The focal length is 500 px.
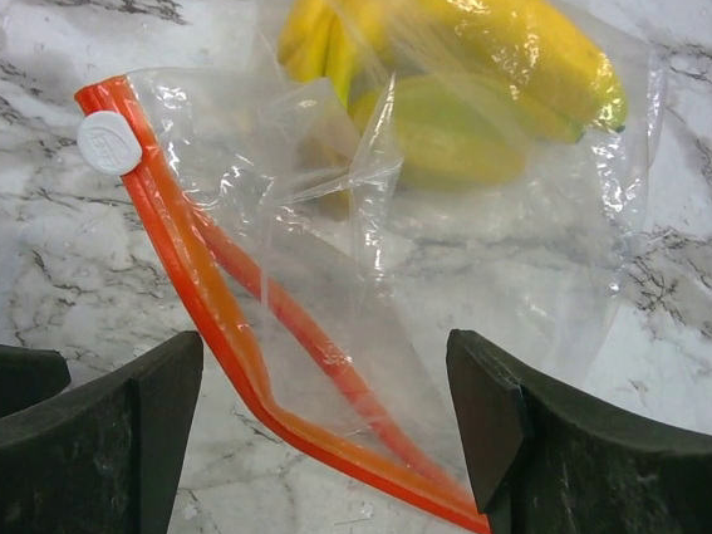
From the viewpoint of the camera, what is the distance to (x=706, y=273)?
0.327 m

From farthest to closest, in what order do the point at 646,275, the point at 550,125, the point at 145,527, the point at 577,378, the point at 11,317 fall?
1. the point at 646,275
2. the point at 577,378
3. the point at 550,125
4. the point at 11,317
5. the point at 145,527

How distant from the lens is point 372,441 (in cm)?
24.2

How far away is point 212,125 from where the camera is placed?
9.55 inches

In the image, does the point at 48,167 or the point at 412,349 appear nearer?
the point at 48,167

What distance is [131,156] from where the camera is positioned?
0.123 meters

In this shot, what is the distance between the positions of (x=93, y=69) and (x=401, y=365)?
0.206 m

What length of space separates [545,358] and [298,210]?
0.528 feet

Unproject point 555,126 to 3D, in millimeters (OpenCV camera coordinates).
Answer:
(97, -69, 244)

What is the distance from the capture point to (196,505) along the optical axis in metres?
0.213

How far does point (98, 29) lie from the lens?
0.233 metres

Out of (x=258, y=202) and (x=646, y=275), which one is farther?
(x=646, y=275)

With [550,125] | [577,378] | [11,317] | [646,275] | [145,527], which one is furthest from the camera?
[646,275]

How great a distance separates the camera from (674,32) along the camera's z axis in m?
0.354

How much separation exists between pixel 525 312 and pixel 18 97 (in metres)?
0.274

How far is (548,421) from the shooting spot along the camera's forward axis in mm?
82

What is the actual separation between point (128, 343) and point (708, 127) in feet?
1.298

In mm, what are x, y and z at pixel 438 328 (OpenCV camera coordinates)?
(44, 33, 262)

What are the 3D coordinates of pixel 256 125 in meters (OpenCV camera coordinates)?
(-0.049, -0.070, 0.246)

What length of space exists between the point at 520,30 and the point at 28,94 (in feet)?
0.722

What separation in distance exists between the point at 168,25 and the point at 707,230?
1.162ft

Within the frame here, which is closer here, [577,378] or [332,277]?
[332,277]

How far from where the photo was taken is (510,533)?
9.7 cm
